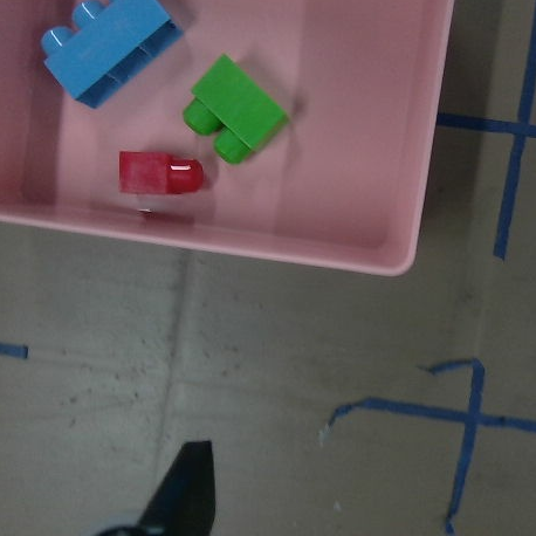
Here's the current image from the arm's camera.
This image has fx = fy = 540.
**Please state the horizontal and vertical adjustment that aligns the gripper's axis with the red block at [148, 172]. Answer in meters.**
left: 0.153m; up: 0.091m

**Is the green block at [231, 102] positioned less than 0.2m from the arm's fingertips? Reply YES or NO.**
NO

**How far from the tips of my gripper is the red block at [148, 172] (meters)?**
approx. 0.313m

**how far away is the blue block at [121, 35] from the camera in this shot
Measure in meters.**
approx. 0.399m

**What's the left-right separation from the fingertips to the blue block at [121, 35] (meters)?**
left: 0.170m

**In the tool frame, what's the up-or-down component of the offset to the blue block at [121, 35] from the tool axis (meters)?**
up: 0.191m

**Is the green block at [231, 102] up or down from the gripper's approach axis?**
up

